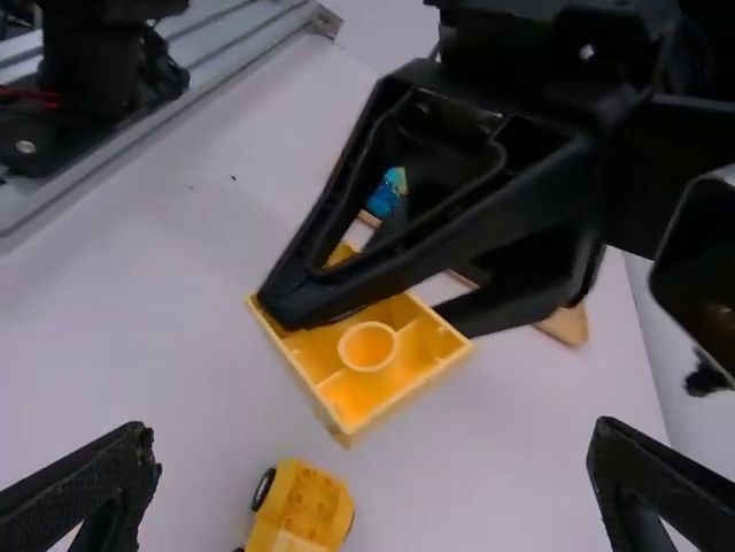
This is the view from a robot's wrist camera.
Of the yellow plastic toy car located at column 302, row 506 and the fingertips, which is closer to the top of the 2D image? the fingertips
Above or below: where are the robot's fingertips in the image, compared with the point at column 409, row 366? below
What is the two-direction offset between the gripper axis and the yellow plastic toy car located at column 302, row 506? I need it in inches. 1.7 inches left and 6.8 inches down
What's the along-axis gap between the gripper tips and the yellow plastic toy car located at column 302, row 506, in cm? about 11.8 centimetres
